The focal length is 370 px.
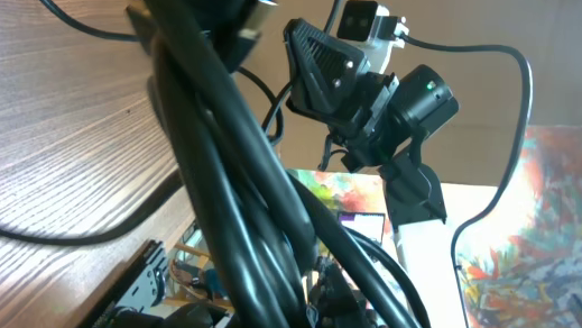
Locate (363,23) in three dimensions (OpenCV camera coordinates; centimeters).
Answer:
(7.1, -13.7, 34.6)

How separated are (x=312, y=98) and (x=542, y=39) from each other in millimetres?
632

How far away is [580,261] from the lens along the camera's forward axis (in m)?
2.632

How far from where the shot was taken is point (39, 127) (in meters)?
0.372

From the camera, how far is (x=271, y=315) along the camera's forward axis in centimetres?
6.9

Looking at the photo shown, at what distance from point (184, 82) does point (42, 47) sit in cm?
37.4

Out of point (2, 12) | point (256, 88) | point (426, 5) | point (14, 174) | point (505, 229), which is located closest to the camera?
point (2, 12)

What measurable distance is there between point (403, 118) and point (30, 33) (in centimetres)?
37.8

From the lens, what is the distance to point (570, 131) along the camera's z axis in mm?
2216

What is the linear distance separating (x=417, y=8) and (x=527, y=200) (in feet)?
7.704

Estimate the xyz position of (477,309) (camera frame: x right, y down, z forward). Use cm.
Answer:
(157.8, 123.0, 304.8)

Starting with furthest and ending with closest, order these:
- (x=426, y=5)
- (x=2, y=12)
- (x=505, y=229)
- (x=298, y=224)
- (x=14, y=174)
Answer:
(x=505, y=229)
(x=426, y=5)
(x=14, y=174)
(x=2, y=12)
(x=298, y=224)

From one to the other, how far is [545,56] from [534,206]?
2.230 metres

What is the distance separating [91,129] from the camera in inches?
17.33

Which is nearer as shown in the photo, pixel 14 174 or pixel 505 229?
pixel 14 174

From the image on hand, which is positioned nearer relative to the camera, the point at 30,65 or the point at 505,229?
the point at 30,65

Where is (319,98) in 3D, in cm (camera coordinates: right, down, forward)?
(2.5, -5.7, 31.5)

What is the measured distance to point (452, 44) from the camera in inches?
28.45

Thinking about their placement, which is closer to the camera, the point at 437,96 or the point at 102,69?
the point at 437,96

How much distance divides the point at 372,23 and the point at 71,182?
37.1 centimetres

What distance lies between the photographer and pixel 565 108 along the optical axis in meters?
0.738

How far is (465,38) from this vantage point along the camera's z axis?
0.714 metres

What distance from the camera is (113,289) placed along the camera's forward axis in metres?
0.511
